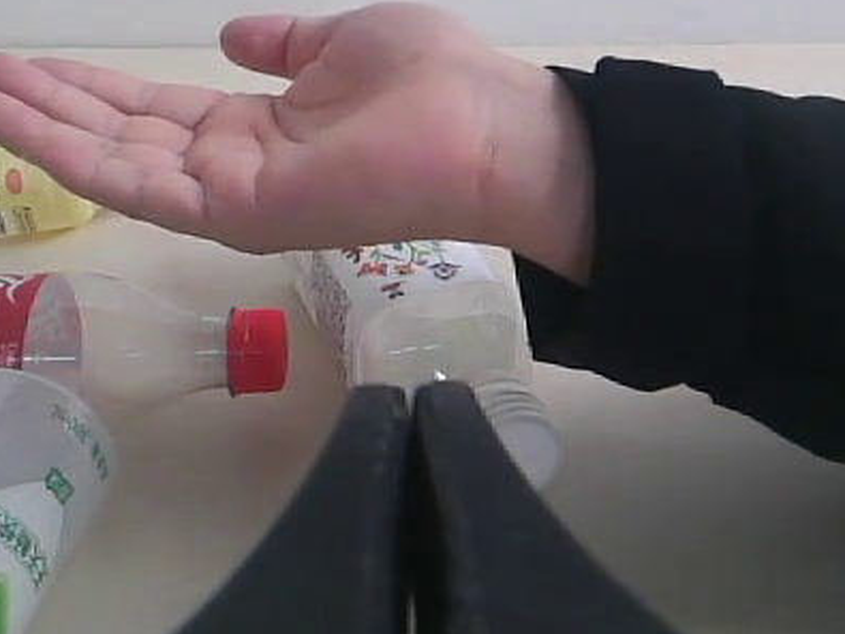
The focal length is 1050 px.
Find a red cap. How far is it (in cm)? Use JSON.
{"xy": [255, 343], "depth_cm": 36.1}
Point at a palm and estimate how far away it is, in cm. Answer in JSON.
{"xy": [364, 155], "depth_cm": 25.2}
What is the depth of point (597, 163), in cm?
25.4
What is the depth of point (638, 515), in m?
0.360
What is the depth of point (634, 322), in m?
0.258
